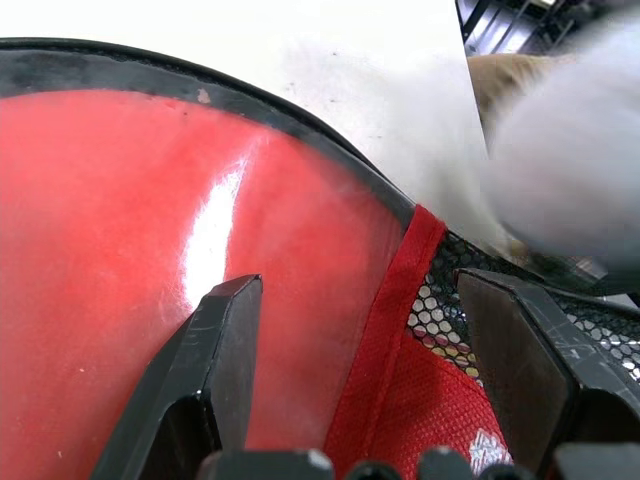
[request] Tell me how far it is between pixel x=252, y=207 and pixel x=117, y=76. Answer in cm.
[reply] 6.4 cm
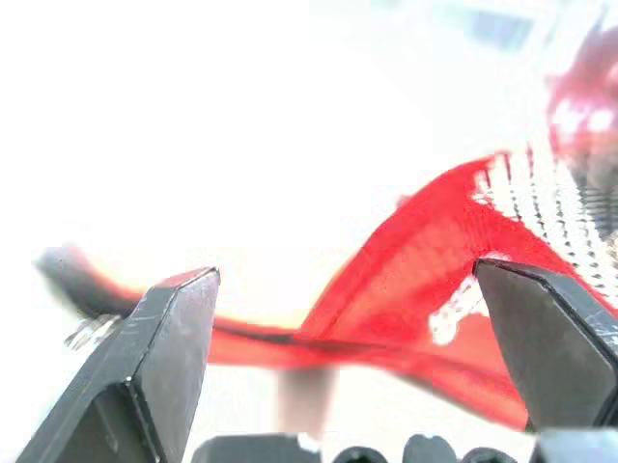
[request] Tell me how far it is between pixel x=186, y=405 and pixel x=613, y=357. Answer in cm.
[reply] 8.3 cm
